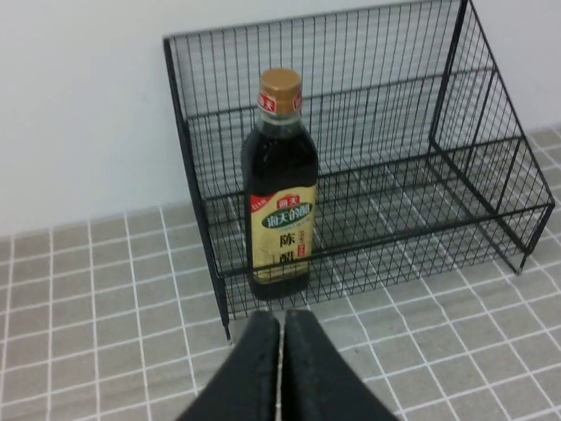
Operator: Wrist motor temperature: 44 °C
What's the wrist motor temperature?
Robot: The wrist motor temperature is 44 °C.
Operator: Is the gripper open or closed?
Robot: It looks closed.
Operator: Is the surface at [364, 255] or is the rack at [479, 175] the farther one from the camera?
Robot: The rack at [479, 175].
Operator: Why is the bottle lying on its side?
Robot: It isn't; it's standing upright.
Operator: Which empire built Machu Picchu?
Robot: The Inca Empire.
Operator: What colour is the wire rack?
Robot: Black.
